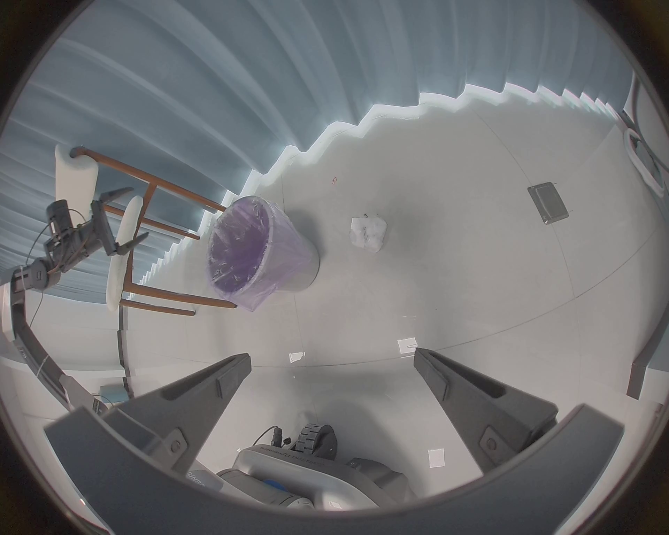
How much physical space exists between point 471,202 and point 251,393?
0.961m

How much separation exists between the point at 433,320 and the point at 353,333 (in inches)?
8.15

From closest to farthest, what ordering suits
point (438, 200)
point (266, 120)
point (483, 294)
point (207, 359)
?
point (483, 294), point (438, 200), point (266, 120), point (207, 359)

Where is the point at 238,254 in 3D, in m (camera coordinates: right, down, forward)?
(-0.249, -0.036, 0.432)

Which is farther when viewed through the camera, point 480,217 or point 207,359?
point 207,359

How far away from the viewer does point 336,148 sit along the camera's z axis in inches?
24.25

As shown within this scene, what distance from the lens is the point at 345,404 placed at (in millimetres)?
429

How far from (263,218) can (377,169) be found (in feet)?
1.296

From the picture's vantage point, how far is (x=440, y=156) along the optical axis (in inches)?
17.68

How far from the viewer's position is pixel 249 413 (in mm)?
549

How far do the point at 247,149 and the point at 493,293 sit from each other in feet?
2.959

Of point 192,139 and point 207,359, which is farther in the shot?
point 207,359

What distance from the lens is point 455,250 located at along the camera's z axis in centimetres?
39.9

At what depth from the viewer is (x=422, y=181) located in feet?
1.516

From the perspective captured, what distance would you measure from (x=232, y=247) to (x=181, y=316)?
87.4cm

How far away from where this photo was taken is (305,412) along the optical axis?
0.468 m

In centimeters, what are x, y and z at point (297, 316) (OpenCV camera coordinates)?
(-11.4, 14.8, 54.3)

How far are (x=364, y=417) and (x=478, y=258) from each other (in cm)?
51.2

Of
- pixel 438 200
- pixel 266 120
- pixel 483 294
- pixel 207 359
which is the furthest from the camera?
pixel 207 359

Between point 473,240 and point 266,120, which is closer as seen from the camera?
point 473,240

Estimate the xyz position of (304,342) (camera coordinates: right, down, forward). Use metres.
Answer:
(-0.091, 0.226, 0.517)

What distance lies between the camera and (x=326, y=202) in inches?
22.80

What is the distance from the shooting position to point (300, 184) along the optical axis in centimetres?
64.6
